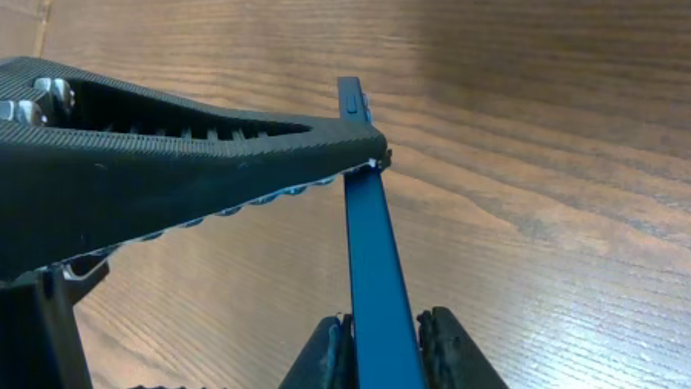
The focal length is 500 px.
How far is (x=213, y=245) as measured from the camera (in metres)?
0.41

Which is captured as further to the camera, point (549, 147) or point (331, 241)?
point (331, 241)

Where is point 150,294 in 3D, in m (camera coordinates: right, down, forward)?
(-0.175, 0.090, 0.462)

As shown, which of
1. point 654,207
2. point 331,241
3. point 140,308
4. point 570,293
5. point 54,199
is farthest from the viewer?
point 140,308

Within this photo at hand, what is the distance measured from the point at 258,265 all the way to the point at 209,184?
308 millimetres

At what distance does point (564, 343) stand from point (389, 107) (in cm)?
16.8

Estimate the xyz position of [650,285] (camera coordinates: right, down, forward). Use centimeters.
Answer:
(13.9, 4.2, 22.0)

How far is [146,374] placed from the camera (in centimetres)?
45.7

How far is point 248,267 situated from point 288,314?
5.3 centimetres

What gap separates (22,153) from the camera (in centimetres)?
6.4

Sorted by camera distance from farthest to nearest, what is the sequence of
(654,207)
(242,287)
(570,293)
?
(242,287)
(570,293)
(654,207)

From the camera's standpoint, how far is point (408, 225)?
0.987 ft

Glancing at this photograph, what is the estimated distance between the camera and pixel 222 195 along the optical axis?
8.2cm

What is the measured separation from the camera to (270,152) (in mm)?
86

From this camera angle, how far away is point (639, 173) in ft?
0.74

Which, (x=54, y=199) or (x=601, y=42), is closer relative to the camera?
(x=54, y=199)

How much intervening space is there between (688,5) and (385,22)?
171 millimetres

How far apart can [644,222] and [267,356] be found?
26.2cm

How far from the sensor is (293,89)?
371 mm

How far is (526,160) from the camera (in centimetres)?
25.9

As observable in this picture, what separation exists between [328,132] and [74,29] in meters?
0.63

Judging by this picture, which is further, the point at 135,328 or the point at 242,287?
the point at 135,328

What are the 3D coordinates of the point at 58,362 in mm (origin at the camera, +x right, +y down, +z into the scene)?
(-66, 38, 119)
